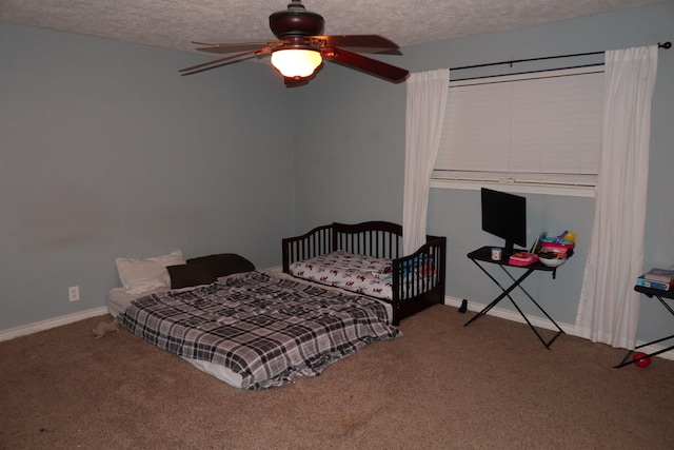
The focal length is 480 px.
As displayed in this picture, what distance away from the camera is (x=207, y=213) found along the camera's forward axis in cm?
498

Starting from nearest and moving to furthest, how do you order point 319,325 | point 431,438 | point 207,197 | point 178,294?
point 431,438 → point 319,325 → point 178,294 → point 207,197

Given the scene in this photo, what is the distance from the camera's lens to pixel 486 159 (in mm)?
4172

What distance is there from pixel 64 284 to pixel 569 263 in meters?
4.13

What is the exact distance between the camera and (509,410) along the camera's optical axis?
2.75 meters

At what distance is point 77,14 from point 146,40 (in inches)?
31.0

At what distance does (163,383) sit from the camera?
305 cm

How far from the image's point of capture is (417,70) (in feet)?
14.7

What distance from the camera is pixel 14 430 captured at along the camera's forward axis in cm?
256

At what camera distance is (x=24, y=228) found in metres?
3.79

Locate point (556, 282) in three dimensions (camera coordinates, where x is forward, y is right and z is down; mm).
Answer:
(3861, 1759, 464)

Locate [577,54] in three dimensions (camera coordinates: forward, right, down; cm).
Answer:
(356, 178, -126)

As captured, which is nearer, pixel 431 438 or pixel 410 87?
pixel 431 438

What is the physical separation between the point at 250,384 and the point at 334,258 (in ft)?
6.94

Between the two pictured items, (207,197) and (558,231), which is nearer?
(558,231)

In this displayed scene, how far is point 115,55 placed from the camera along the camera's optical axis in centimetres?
416

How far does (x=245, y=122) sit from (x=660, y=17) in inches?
147

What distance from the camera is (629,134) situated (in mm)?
3318

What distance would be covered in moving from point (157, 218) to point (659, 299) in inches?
162

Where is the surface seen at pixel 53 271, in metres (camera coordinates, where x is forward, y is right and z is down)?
(3.98, -2.35, 0.38)

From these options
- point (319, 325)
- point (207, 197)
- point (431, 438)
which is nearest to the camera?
point (431, 438)

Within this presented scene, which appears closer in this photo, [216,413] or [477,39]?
[216,413]

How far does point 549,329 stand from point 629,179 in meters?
1.33
